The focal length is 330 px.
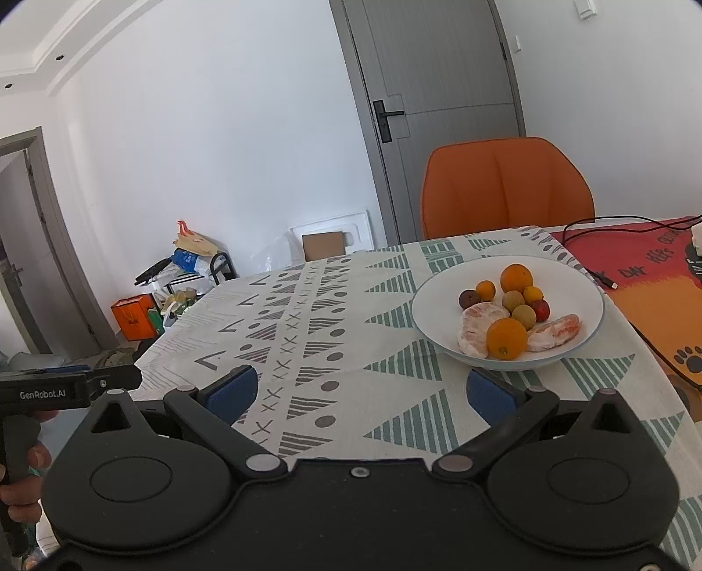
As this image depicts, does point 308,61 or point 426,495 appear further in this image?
point 308,61

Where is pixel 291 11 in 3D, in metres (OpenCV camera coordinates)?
(-0.374, -1.511, 1.269)

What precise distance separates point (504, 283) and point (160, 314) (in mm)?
2200

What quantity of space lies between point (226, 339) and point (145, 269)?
2165 mm

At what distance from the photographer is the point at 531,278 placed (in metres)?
0.34

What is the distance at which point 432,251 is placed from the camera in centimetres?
54.5

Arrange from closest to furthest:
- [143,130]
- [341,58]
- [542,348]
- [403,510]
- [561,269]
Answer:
[403,510] < [542,348] < [561,269] < [341,58] < [143,130]

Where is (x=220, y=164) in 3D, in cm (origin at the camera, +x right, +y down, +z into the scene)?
(-82.5, -74.1, 170.4)

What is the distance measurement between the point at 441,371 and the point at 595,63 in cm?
113.2

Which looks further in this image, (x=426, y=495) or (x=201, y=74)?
(x=201, y=74)

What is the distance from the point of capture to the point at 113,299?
218.3 cm

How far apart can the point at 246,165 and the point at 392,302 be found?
64.00 inches

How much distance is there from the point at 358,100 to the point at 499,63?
0.80 metres

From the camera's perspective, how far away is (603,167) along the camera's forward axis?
0.86 metres

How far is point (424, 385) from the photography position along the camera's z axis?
0.28m

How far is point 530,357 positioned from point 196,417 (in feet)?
0.89

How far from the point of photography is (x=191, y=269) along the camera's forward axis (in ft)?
5.82

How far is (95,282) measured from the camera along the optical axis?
2.02m

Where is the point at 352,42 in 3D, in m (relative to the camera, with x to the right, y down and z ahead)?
(-0.045, -1.283, 1.345)

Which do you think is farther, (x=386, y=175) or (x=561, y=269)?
(x=386, y=175)

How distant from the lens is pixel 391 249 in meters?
0.60

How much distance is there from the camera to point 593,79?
2.360 feet

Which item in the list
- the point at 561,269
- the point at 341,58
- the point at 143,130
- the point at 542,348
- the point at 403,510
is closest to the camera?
the point at 403,510
